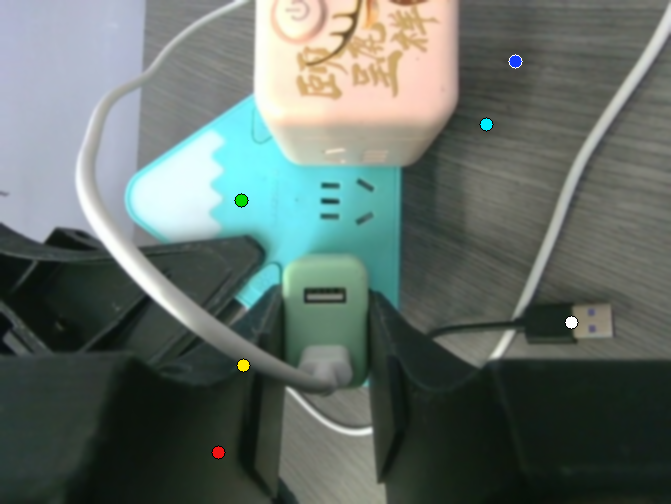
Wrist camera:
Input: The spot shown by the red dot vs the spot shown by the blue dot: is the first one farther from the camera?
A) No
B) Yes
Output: A) No
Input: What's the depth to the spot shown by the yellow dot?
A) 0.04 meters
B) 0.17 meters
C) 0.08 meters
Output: C) 0.08 meters
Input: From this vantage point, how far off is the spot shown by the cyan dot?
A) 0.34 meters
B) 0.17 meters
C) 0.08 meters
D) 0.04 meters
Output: B) 0.17 meters
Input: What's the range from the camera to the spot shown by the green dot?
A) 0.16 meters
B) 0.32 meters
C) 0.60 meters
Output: A) 0.16 meters
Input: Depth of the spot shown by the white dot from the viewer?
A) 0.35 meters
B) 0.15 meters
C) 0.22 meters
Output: B) 0.15 meters
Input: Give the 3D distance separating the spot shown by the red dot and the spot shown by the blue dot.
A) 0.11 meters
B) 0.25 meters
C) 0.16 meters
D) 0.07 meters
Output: C) 0.16 meters
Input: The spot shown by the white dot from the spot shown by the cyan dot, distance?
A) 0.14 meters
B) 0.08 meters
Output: B) 0.08 meters
